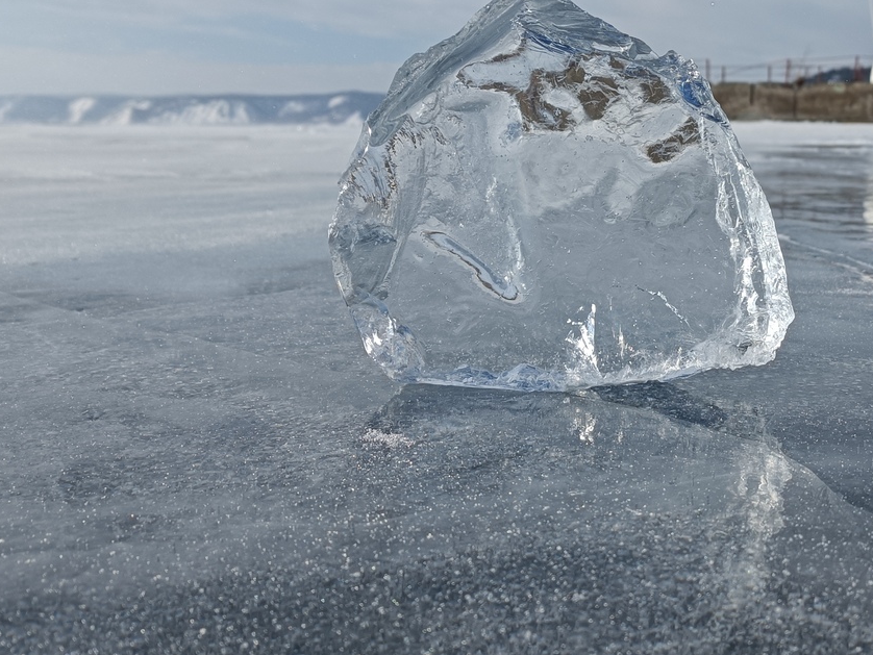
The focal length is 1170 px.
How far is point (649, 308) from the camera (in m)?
0.705
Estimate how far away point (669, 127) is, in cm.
70.7
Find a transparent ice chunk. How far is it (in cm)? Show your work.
Location: (553, 211)
Opposite edges: (352, 164), (786, 272)
Apparent size = √((786 - 352)² + (272 - 164)²) = 447 px
Actual size ≈ 27.0 cm
Distance = focal length × actual size / apparent size = 1170 × 27.0 / 447 = 70.7 cm
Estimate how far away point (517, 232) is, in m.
0.704
